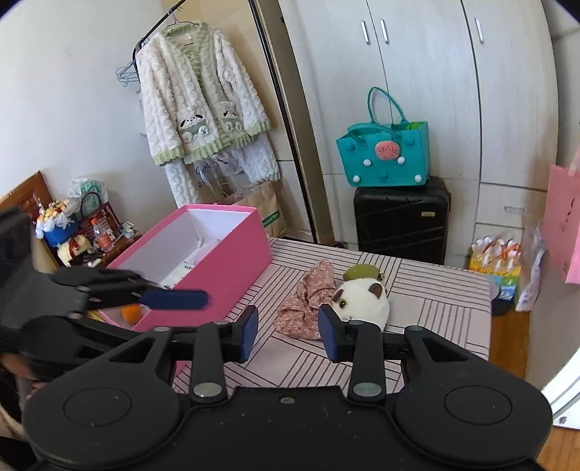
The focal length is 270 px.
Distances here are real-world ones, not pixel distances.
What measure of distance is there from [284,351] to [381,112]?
0.942m

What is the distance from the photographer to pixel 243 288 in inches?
17.49

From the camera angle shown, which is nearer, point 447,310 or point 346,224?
point 447,310

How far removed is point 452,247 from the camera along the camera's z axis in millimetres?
1081

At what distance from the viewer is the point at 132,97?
1246 millimetres

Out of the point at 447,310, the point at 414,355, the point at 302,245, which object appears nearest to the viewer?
the point at 414,355

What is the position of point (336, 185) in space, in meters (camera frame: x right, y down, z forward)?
(0.227, -0.303, 1.207)

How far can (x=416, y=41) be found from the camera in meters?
0.647

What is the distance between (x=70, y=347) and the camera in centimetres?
10.5

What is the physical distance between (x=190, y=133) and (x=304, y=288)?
92.6 centimetres

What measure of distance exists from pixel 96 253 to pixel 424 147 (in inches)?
57.89

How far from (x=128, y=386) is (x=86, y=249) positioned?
1428mm

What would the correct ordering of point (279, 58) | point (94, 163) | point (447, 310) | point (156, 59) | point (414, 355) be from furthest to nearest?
point (94, 163), point (279, 58), point (156, 59), point (447, 310), point (414, 355)

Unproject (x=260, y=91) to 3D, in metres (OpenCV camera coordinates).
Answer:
(-0.129, -0.801, 1.179)

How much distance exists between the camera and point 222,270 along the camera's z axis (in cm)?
39.5

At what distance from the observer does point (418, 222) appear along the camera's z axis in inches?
34.00

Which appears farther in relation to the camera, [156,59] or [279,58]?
[279,58]

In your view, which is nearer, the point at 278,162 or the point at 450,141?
the point at 450,141

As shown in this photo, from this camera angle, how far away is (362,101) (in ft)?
2.964

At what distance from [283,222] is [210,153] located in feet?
1.858

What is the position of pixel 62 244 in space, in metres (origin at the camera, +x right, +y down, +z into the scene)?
(-1.124, -0.036, 1.011)

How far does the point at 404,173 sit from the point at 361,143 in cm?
17.8

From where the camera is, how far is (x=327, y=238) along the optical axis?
148.7 centimetres
